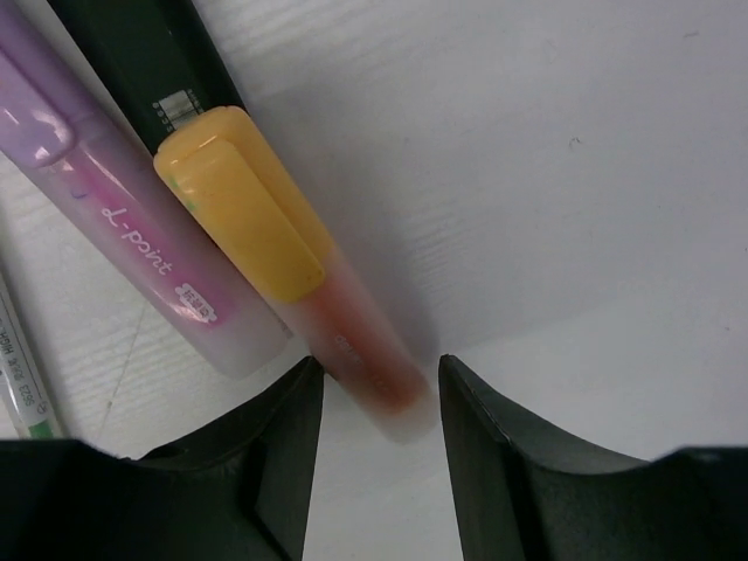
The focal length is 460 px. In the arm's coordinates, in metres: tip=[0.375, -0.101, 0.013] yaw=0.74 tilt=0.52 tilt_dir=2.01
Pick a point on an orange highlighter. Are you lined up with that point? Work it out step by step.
Orange highlighter: at (372, 357)
Going straight down, the gripper lands at: (379, 343)
Offset right in the picture ≈ -0.004 m
Offset up in the picture ≈ 0.005 m (measured parallel to the ground, though from here the point appears below the landing spot)
Picture right, in the arm's axes = (cos(yaw), sin(yaw)) = (cos(0.74), sin(0.74)) = (0.738, 0.674)
Picture up, in the arm's axes = (-sin(yaw), cos(yaw)) = (-0.674, 0.738)
Move = offset right × picture right + offset up × picture up = -0.004 × (0.738, 0.674) + 0.005 × (-0.674, 0.738) = (-0.006, 0.001) m
New position = tip + move = (0.375, -0.101) + (-0.006, 0.001) = (0.369, -0.100) m
Length of the move = √((-0.006)² + 0.001²) = 0.006 m
Lined up (within 0.02 m)? 0.006 < 0.02, so yes
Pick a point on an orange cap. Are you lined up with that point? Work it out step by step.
Orange cap: at (240, 199)
Going straight down, the gripper lands at: (379, 343)
Offset right in the picture ≈ -0.034 m
Offset up in the picture ≈ 0.053 m
Picture right, in the arm's axes = (cos(yaw), sin(yaw)) = (cos(0.74), sin(0.74)) = (0.738, 0.674)
Picture up, in the arm's axes = (-sin(yaw), cos(yaw)) = (-0.674, 0.738)
Move = offset right × picture right + offset up × picture up = -0.034 × (0.738, 0.674) + 0.053 × (-0.674, 0.738) = (-0.061, 0.016) m
New position = tip + move = (0.375, -0.101) + (-0.061, 0.016) = (0.314, -0.085) m
Length of the move = √((-0.061)² + 0.016²) = 0.063 m
Lined up (within 0.02 m)? 0.063 ≥ 0.02, so no
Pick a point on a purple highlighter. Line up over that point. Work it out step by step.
Purple highlighter: at (129, 222)
Going straight down, the gripper lands at: (379, 343)
Offset right in the picture ≈ -0.064 m
Offset up in the picture ≈ 0.045 m
Picture right, in the arm's axes = (cos(yaw), sin(yaw)) = (cos(0.74), sin(0.74)) = (0.738, 0.674)
Picture up, in the arm's axes = (-sin(yaw), cos(yaw)) = (-0.674, 0.738)
Move = offset right × picture right + offset up × picture up = -0.064 × (0.738, 0.674) + 0.045 × (-0.674, 0.738) = (-0.078, -0.010) m
New position = tip + move = (0.375, -0.101) + (-0.078, -0.010) = (0.297, -0.111) m
Length of the move = √((-0.078)² + (-0.010)²) = 0.079 m
Already lined up (within 0.02 m)? 0.079 ≥ 0.02, so no
